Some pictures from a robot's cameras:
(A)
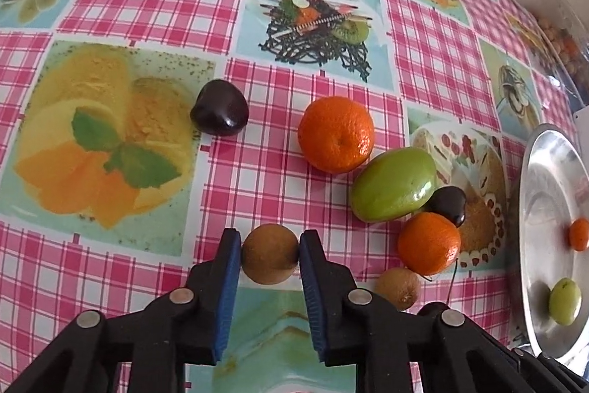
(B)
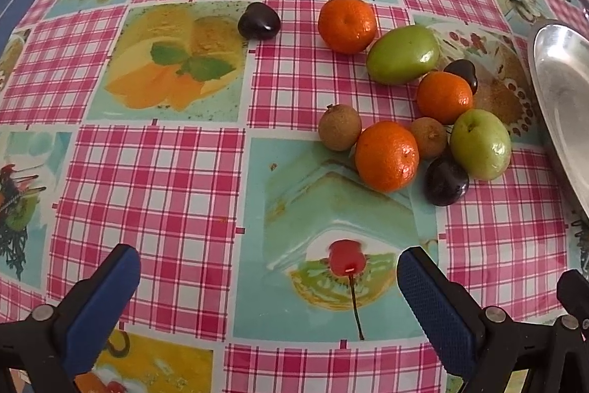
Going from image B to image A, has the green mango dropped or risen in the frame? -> dropped
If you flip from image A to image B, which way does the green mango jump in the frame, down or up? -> up
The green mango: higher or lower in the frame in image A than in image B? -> lower
